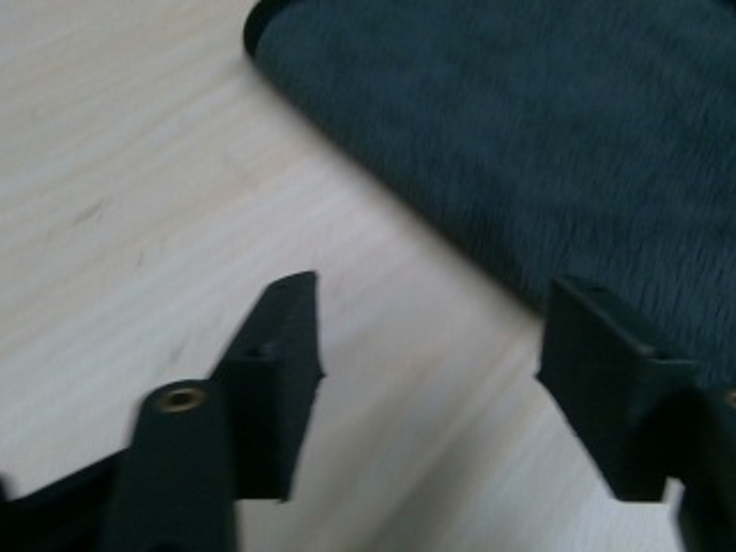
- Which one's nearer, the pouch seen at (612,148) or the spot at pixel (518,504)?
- I'd say the spot at pixel (518,504).
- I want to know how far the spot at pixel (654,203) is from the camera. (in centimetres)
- The camera is 15.6 centimetres from the spot at pixel (654,203).
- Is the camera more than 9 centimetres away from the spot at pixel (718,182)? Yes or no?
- yes
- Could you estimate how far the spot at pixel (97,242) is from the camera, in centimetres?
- Somewhere near 15.4 centimetres.
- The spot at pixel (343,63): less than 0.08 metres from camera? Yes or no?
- no
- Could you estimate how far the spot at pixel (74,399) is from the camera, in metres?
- Roughly 0.130 metres.
